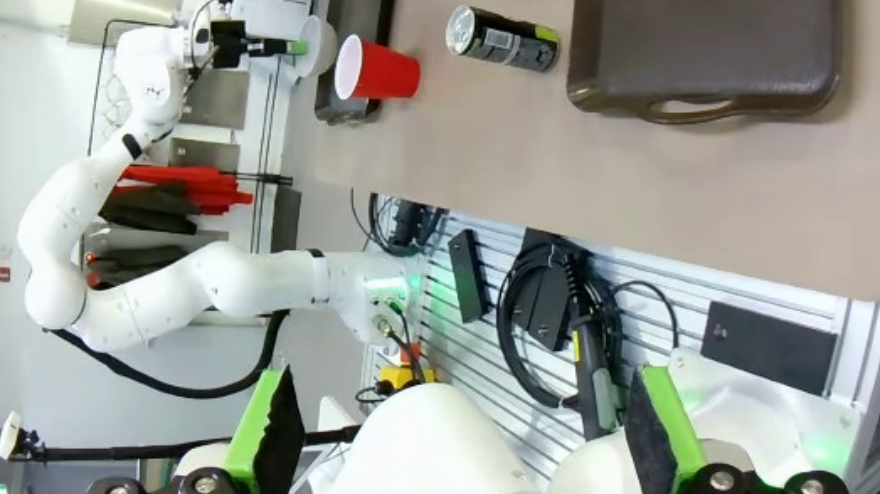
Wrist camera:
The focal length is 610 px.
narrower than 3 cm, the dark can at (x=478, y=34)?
no

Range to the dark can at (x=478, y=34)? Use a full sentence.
The range from the camera to the dark can at (x=478, y=34) is 58.7 cm.

